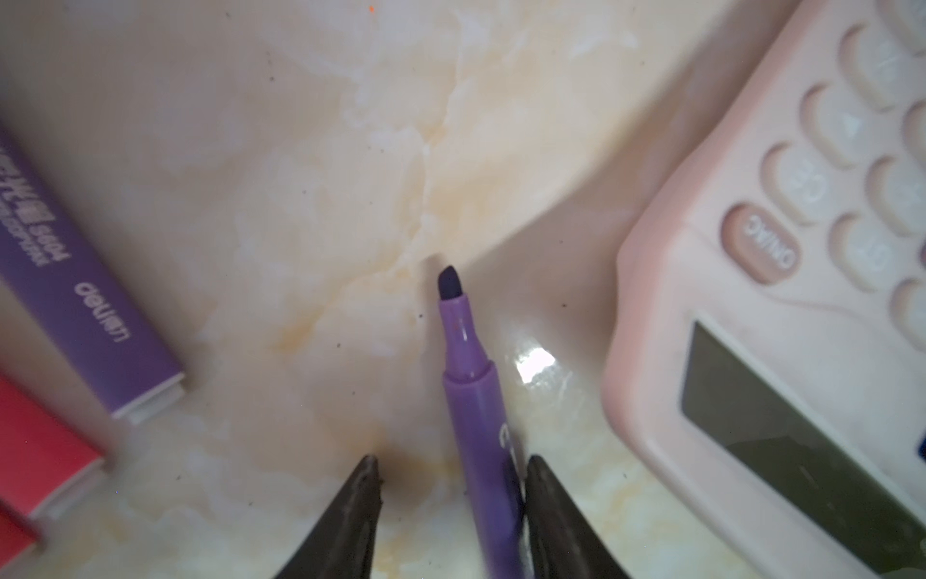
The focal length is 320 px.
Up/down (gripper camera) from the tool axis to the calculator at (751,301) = up
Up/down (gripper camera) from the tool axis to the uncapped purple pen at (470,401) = up
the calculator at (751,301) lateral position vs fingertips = right: 6.4cm
